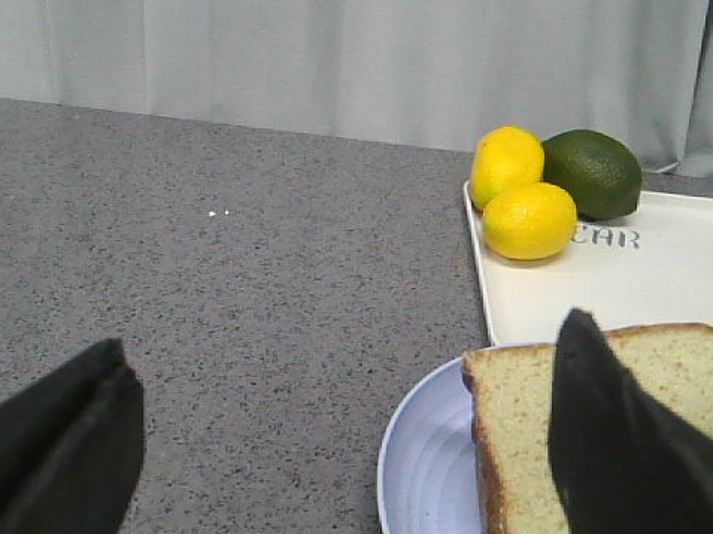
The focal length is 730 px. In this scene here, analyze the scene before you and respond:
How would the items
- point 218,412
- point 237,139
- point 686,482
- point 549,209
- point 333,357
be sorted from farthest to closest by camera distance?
1. point 237,139
2. point 549,209
3. point 333,357
4. point 218,412
5. point 686,482

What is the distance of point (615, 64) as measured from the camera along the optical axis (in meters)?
0.675

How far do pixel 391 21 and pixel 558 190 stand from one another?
236 millimetres

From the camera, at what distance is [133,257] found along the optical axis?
0.503m

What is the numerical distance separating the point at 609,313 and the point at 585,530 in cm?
43.0

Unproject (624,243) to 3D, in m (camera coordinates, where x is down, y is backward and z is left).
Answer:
(-0.019, -0.589, -0.216)

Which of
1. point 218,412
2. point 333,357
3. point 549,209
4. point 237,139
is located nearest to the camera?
point 218,412

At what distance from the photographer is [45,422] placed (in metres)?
0.082

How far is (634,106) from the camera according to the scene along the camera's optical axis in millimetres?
698

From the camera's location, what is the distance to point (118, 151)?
0.638 metres

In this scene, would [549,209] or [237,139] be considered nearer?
[549,209]

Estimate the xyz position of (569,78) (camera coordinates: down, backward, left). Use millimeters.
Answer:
(-178, -684, -201)

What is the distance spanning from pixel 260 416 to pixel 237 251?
0.165m

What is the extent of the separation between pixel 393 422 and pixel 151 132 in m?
0.438

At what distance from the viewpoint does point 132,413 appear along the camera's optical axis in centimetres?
10.1

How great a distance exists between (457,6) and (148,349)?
417 mm

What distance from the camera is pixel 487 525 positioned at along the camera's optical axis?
12.00 inches

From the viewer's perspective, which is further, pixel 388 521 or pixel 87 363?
pixel 388 521

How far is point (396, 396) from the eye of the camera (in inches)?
16.26

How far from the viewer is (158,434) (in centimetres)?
37.1

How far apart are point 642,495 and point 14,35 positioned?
72.5cm

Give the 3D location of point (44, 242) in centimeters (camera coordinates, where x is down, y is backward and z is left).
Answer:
(-1.7, -50.6, 21.4)
